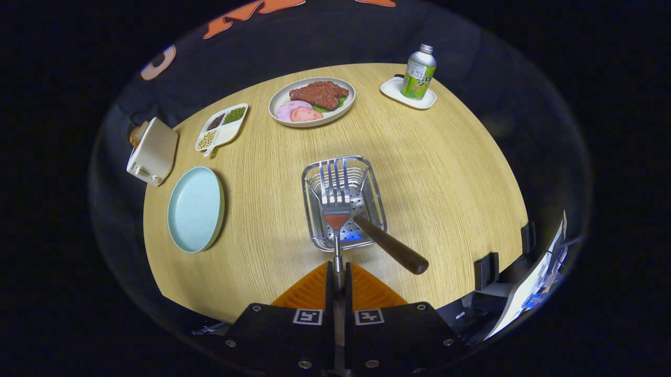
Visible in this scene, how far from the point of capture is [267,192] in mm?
289

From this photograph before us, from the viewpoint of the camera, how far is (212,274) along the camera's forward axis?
0.235 metres

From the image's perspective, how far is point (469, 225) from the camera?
9.71 inches

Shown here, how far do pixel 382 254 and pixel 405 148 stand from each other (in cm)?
22.7

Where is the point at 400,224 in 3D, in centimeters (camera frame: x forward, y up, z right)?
(25.8, -5.3, 9.5)

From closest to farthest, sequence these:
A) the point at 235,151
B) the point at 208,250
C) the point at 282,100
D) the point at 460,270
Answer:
the point at 460,270 → the point at 208,250 → the point at 235,151 → the point at 282,100

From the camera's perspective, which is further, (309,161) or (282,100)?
(282,100)

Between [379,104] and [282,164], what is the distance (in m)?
0.283

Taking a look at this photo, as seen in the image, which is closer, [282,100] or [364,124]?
[364,124]

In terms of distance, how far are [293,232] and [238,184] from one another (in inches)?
6.40

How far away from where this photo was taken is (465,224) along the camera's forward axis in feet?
0.817

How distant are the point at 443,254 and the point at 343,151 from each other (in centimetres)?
27.7

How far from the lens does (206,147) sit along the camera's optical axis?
13.02 inches

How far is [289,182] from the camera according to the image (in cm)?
29.3

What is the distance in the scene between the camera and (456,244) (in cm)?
23.7

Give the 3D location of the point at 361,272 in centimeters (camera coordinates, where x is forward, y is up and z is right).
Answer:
(12.0, -6.9, 1.6)

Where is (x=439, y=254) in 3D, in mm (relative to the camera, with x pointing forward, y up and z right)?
(235, -113, 163)

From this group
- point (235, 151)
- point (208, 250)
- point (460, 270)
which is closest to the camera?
point (460, 270)

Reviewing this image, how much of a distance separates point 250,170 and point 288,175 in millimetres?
88

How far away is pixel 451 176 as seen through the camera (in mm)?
283

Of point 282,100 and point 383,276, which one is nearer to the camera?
point 383,276

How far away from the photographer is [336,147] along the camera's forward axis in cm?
31.4

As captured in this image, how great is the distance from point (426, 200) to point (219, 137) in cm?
49.9
